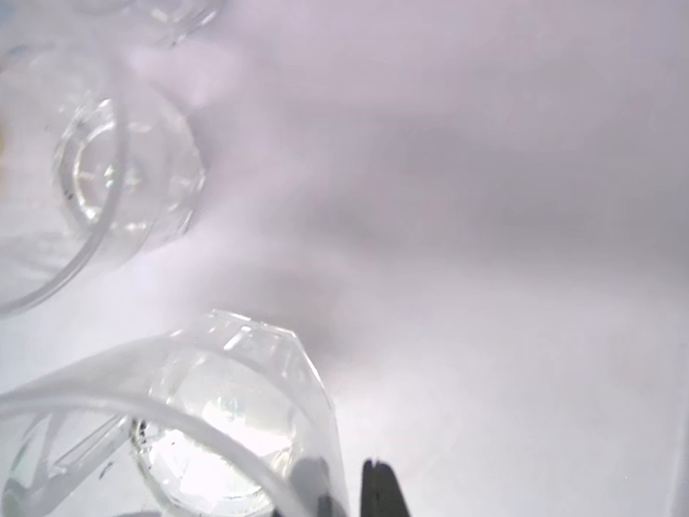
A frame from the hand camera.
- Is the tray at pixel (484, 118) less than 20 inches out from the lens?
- yes
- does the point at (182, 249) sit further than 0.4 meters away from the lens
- no
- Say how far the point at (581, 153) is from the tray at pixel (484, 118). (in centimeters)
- About 4.2 centimeters, straight-line.
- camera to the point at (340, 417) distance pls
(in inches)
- About 8.4 inches.
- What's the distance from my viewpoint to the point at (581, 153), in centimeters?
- It's roughly 20.1 centimeters from the lens.
